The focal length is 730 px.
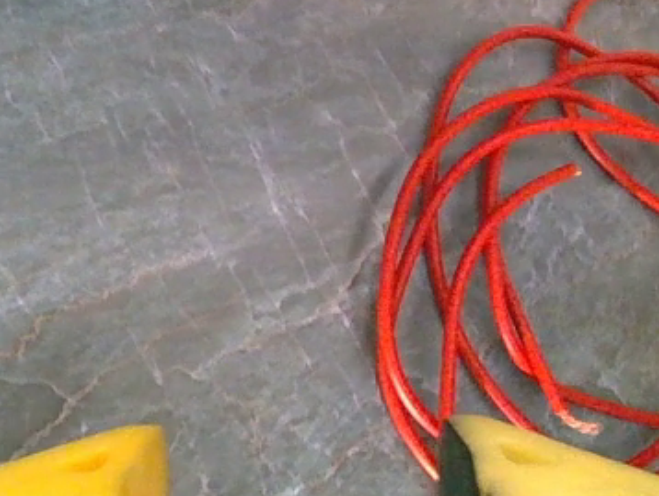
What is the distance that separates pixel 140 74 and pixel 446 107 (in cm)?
7.4

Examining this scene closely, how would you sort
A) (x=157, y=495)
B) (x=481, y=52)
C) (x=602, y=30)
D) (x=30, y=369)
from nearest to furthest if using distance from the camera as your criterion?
(x=157, y=495)
(x=30, y=369)
(x=481, y=52)
(x=602, y=30)

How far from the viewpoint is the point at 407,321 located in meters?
0.17

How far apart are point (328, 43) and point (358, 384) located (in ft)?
0.26

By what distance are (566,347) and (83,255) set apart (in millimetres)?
116

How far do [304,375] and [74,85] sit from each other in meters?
0.08

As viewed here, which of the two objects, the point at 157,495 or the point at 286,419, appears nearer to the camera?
the point at 157,495

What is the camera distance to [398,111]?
0.574ft

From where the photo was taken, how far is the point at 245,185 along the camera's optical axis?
15.7cm

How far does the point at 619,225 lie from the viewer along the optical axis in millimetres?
196

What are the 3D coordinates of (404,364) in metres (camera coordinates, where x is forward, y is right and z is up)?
(0.164, 0.016, -0.025)

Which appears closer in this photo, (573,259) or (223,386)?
(223,386)

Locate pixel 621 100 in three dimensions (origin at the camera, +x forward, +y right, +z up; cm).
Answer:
(20.4, 8.2, 4.1)

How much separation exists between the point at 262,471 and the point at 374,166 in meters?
0.07

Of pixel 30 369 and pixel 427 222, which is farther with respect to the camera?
pixel 427 222

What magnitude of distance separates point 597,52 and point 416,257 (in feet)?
0.26

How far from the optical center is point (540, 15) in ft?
0.65

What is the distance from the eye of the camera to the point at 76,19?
0.484 ft

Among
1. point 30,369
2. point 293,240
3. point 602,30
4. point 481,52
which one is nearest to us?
point 30,369

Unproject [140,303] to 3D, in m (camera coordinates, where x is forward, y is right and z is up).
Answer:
(0.144, -0.038, -0.011)

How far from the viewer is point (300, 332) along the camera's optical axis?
0.16 meters

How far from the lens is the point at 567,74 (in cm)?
18.6

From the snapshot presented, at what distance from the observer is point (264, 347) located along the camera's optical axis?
152 millimetres
